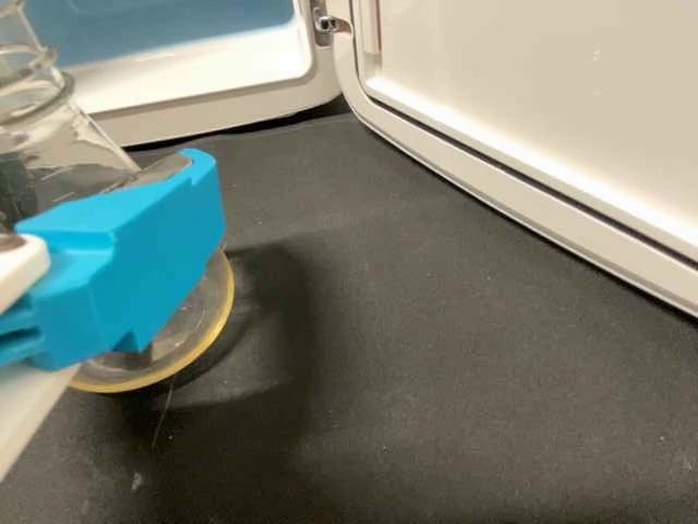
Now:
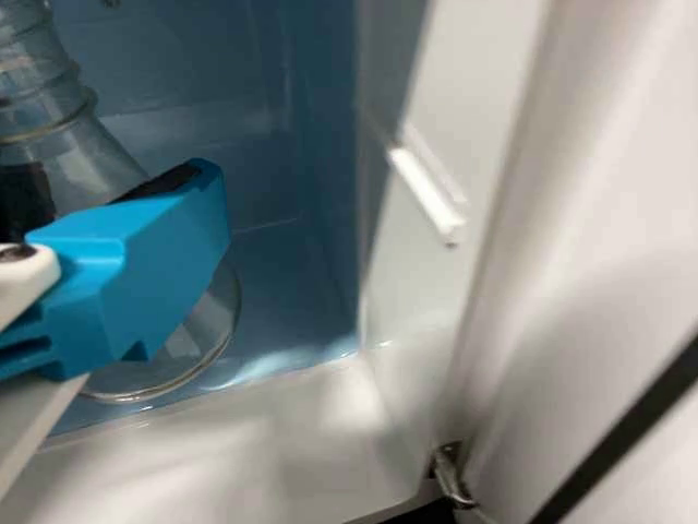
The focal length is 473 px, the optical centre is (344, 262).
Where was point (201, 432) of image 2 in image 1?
[171, 62]
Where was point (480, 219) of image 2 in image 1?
out of view
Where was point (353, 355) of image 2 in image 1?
[289, 29]
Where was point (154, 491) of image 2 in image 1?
[134, 81]
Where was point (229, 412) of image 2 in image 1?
[193, 54]
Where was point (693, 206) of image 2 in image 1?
out of view
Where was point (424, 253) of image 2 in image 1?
out of view
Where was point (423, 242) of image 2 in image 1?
out of view
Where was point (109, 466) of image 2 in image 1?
[109, 75]
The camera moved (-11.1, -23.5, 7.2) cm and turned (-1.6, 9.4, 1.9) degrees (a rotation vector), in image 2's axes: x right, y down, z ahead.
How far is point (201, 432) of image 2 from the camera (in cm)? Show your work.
Same point in image 1: (171, 62)
Lens distortion: small
With the camera's turn undone = (171, 62) rotated by (1.6, -9.4, -1.9) degrees = (66, 37)
Shift in y = 37 − 432 = -395 px
Pixels from centre = 37 − 262 = -225 px
Depth = (focal length × move down − pixels from centre × move ahead) / shift = (473 × (-23.5) − (-225) × 7.2) / (-395) = (-11115.5 − (-1620)) / (-395) = -9495.5 / (-395) = 24.0 cm
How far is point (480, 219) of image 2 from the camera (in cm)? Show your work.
Same point in image 1: out of view, so can't triangulate
Estimated depth ≈ 11.3 cm
